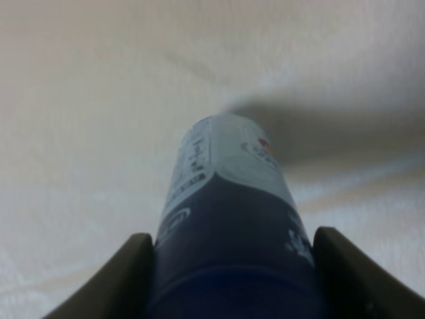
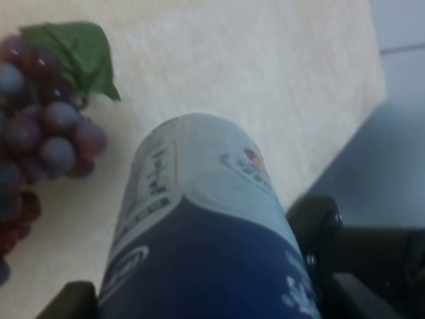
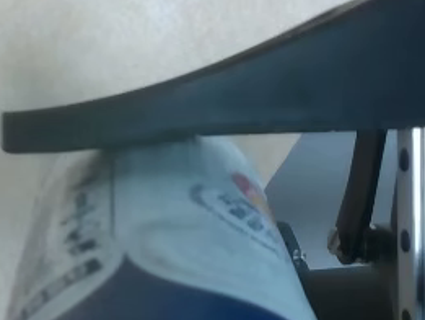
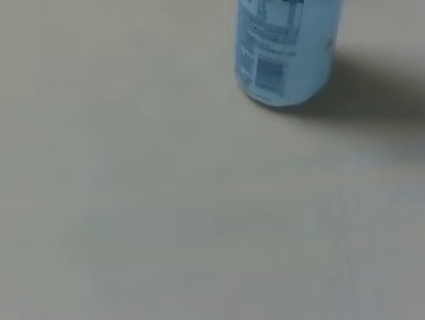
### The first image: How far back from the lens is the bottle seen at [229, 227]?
97 mm

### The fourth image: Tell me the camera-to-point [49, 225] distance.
388 mm

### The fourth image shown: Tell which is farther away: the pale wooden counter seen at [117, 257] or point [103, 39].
point [103, 39]

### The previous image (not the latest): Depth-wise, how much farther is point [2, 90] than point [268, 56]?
282 mm

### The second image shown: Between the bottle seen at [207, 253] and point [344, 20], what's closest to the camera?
the bottle seen at [207, 253]

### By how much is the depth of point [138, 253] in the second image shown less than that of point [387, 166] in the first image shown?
148 mm

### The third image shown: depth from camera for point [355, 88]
164 mm

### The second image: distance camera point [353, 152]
862 mm

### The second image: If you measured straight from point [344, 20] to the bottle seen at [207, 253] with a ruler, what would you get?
622 mm

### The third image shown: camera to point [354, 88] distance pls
164 mm

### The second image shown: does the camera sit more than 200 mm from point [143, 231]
nope

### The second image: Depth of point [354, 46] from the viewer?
700 mm

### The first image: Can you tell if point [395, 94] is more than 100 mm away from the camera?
yep

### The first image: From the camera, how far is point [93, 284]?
85 mm

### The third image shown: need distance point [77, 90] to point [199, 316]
387 mm

